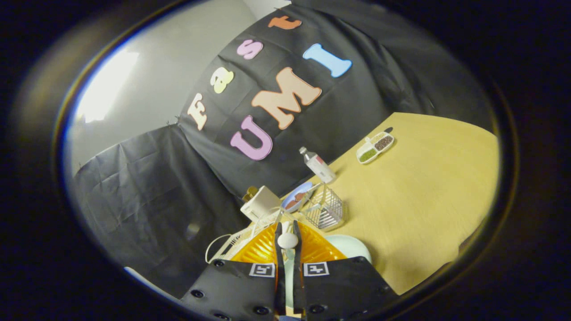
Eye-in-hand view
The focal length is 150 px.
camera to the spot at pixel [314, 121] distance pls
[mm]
803 millimeters
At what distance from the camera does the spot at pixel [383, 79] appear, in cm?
50.0 centimeters
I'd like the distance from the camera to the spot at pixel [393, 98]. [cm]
53.0 centimeters
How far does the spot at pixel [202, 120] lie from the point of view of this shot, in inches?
41.7 inches
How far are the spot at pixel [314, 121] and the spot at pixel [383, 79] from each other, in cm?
50.5 centimeters
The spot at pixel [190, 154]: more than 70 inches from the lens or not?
no
